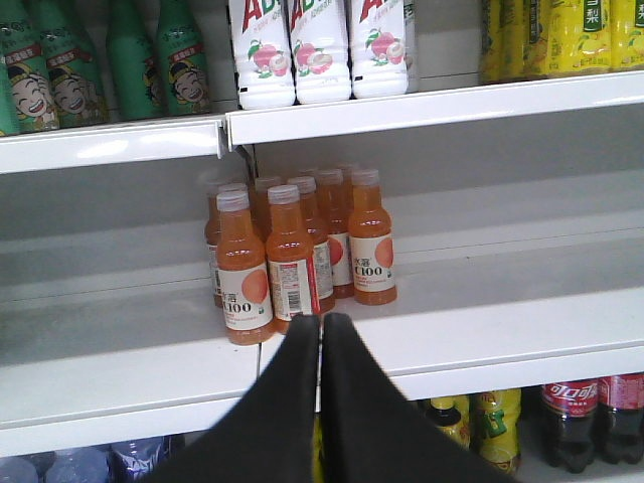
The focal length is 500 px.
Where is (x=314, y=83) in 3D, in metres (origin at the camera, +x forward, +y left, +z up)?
(0.548, 0.005, 0.158)

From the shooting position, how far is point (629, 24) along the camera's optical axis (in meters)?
0.56

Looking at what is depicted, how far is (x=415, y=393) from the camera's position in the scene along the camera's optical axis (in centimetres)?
55.9

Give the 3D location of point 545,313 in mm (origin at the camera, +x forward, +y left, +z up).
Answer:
(660, -299, -114)

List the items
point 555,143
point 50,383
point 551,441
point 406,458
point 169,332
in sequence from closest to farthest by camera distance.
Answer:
1. point 406,458
2. point 50,383
3. point 169,332
4. point 551,441
5. point 555,143

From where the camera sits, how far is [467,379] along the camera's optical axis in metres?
0.56

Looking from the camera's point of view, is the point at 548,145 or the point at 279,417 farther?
the point at 548,145

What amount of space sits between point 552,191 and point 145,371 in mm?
718

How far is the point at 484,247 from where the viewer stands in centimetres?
89.0

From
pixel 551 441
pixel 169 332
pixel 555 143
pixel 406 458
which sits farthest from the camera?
pixel 555 143

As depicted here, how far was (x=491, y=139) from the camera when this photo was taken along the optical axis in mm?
846

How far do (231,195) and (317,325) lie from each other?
1.721 feet

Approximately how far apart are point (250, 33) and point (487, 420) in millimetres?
629

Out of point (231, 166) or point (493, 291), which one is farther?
point (231, 166)

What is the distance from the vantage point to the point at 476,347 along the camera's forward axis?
59.4cm

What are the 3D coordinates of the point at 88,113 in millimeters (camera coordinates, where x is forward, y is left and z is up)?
(666, 306, 151)

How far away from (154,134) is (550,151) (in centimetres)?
68.0

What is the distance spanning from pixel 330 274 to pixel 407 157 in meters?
0.26

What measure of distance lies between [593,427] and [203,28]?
0.84m

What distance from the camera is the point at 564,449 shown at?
2.516 ft

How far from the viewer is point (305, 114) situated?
1.528ft

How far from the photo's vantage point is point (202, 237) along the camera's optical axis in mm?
852

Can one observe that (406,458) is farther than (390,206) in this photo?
No
